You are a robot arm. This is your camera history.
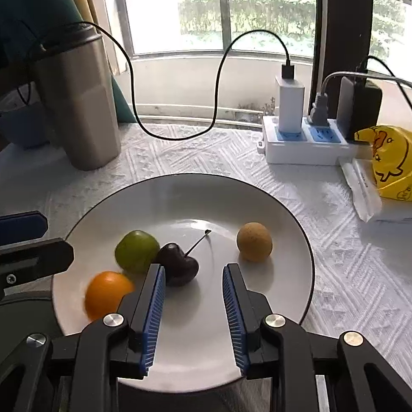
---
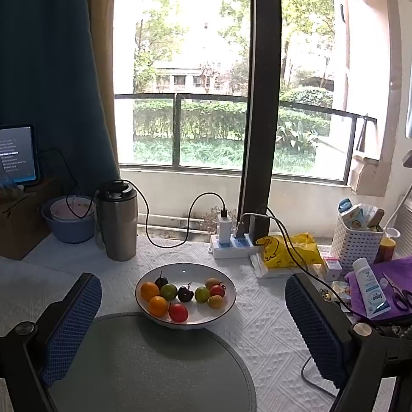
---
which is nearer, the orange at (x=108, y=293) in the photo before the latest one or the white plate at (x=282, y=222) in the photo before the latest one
the orange
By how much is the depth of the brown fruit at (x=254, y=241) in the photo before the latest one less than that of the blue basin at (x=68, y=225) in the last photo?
15.3 inches
